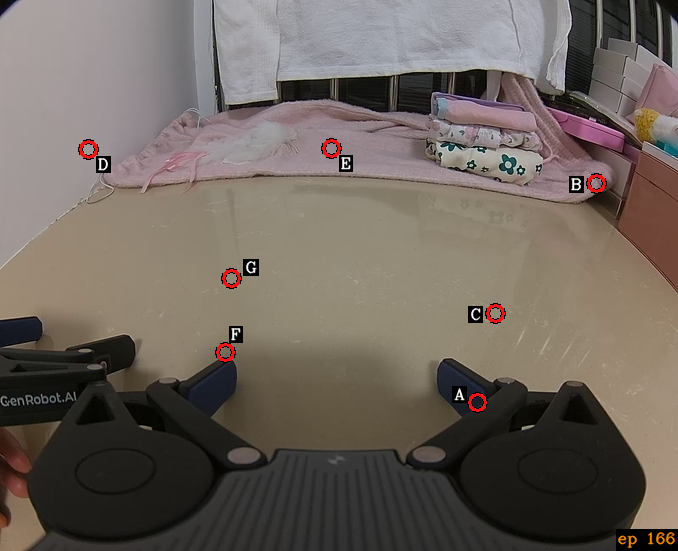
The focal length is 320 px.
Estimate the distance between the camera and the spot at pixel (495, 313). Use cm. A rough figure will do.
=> 19cm
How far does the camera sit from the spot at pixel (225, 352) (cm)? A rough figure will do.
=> 16cm
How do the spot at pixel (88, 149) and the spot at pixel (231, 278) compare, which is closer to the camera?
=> the spot at pixel (231, 278)
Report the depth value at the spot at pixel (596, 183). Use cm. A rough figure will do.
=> 36cm
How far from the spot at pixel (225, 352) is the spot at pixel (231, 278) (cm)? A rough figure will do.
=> 7cm
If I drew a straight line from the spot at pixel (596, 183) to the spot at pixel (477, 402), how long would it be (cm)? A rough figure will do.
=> 50cm
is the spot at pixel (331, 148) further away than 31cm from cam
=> yep
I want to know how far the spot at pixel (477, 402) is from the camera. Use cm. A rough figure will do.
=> 10cm
